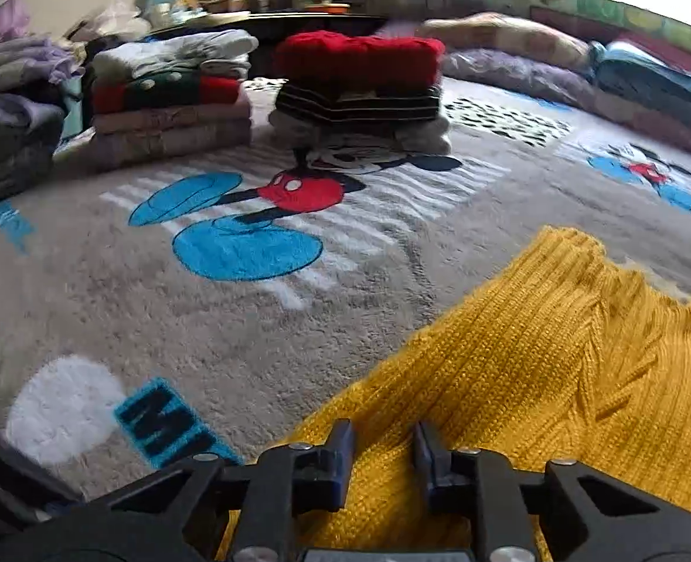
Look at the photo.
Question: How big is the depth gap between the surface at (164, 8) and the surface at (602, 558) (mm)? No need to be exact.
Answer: 1302 millimeters

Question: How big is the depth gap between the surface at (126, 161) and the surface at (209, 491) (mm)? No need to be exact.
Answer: 403 millimeters

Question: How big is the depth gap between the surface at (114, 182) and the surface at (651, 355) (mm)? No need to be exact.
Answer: 256 millimeters

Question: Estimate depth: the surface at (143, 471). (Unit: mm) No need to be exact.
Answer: 154 millimeters

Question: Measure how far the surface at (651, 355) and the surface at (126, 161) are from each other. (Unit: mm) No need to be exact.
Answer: 549 millimeters

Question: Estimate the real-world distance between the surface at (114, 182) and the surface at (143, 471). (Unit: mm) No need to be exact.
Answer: 378 millimeters

